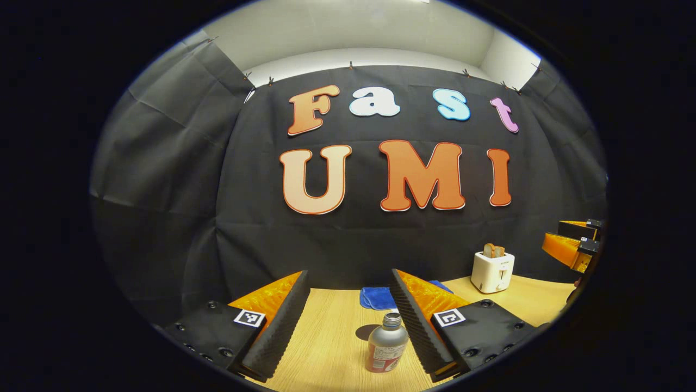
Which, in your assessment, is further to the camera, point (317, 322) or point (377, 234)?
point (377, 234)

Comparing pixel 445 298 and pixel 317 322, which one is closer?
pixel 445 298

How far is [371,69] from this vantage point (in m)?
0.750

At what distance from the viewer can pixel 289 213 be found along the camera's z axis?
0.671 meters

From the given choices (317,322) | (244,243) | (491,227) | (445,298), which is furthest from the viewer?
(244,243)

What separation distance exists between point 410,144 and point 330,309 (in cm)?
74.6

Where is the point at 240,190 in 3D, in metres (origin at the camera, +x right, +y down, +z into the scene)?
(-0.497, -0.043, 0.690)

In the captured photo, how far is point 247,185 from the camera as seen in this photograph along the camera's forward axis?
2.277ft

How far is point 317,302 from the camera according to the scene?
50.6cm

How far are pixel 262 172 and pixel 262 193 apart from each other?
10.7 centimetres

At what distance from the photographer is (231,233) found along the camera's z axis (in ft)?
2.180

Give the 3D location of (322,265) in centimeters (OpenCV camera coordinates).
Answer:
(-10.3, 29.8, 64.0)

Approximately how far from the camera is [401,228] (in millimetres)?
622

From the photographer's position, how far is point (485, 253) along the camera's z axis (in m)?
0.512

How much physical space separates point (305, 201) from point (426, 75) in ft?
3.393

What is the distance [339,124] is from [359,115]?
110 mm

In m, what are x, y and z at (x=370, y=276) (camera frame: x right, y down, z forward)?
(0.088, 0.346, 0.623)

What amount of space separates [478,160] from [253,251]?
1.123m

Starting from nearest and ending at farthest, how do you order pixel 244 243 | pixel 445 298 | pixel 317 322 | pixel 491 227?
1. pixel 445 298
2. pixel 317 322
3. pixel 491 227
4. pixel 244 243

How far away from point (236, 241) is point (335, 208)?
499 millimetres

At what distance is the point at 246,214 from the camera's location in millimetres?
677

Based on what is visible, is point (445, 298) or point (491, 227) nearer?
point (445, 298)

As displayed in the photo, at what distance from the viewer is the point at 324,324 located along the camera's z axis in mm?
367
